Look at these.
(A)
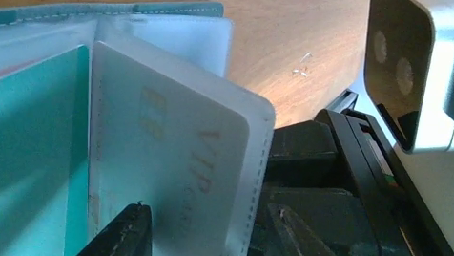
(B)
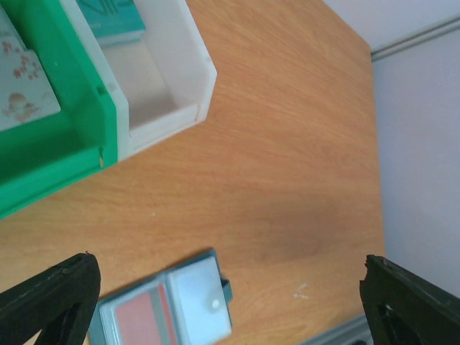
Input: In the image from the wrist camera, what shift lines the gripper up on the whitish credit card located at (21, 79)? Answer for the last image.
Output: Slide 17.7 cm to the left and 3.9 cm up.
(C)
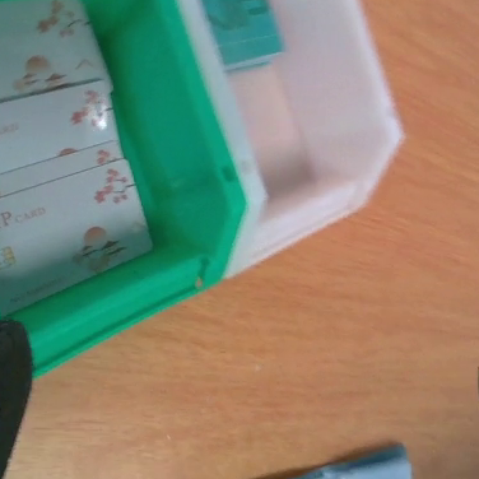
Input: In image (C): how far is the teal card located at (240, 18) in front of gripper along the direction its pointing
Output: About 24.9 cm.
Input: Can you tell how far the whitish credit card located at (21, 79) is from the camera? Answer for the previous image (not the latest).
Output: 23.5 cm, roughly.
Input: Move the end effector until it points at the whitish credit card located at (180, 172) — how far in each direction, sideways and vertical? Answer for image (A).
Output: Translate 0.6 cm to the left and 1.9 cm up.
